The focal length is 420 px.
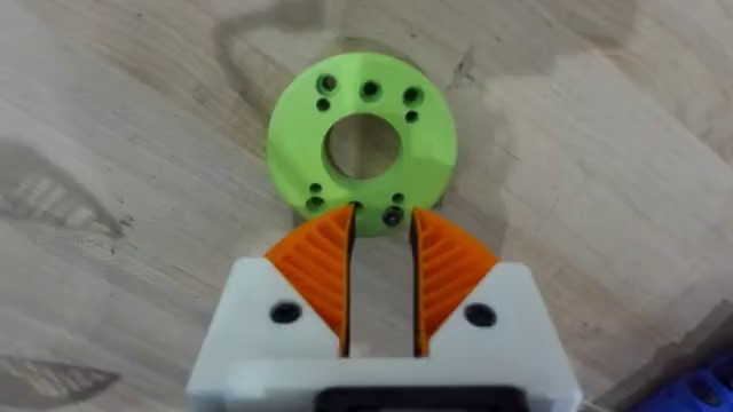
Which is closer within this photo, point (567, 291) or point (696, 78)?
point (696, 78)

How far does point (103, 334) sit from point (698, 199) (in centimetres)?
34.9

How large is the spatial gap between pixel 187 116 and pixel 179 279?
3.75 inches

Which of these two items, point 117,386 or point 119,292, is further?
point 117,386

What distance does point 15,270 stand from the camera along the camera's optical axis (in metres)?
0.24

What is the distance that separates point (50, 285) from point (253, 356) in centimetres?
19.4

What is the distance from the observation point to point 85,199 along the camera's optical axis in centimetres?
22.1

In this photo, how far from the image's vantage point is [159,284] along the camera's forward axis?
0.24 m

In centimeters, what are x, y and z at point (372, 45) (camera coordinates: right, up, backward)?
(0.1, 7.2, -19.5)

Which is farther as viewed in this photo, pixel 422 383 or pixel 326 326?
pixel 326 326

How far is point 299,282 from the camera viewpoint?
15.6cm

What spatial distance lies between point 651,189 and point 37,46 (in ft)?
1.02

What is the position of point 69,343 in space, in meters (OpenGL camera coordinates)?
(-0.185, -0.088, -0.255)

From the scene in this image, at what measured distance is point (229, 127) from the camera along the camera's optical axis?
20.8cm

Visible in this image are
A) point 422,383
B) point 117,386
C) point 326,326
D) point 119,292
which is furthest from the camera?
point 117,386

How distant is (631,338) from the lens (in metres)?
0.26

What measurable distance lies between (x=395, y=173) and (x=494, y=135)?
5.6 cm

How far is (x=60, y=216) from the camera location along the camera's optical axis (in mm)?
224

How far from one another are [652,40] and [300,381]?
0.698 ft

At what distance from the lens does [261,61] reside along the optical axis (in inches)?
7.75

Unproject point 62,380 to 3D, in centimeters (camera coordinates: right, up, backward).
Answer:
(-19.7, -11.5, -26.6)

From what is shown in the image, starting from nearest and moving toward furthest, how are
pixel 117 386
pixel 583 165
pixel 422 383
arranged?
pixel 422 383
pixel 583 165
pixel 117 386

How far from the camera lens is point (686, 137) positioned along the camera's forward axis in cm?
21.3
